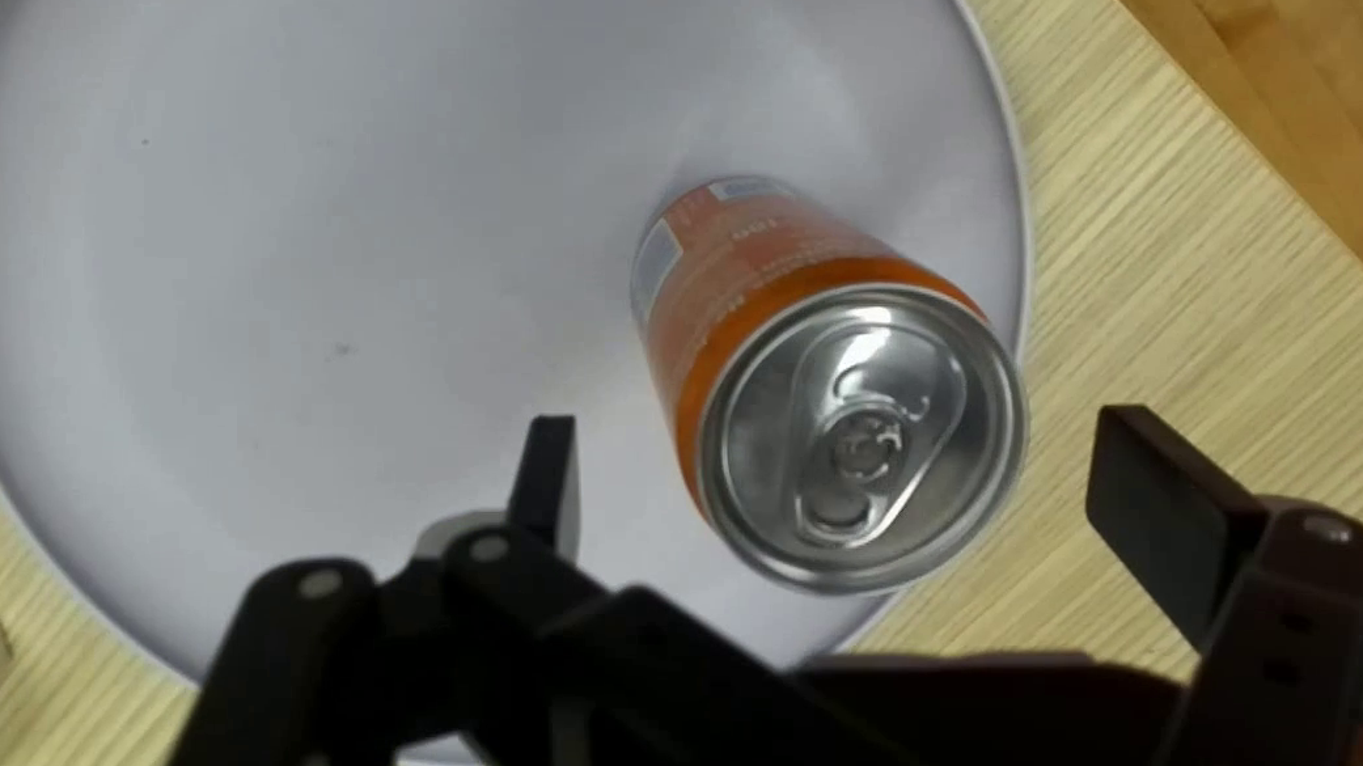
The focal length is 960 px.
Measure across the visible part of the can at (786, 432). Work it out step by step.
Physical span ≈ 5.3 cm
Edges: (725, 539), (892, 251)
Span in the image = sqrt((892 - 725)^2 + (539 - 251)^2) = 333 px
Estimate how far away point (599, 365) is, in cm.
25.3
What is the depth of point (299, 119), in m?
0.23
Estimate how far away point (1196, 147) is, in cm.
25.0
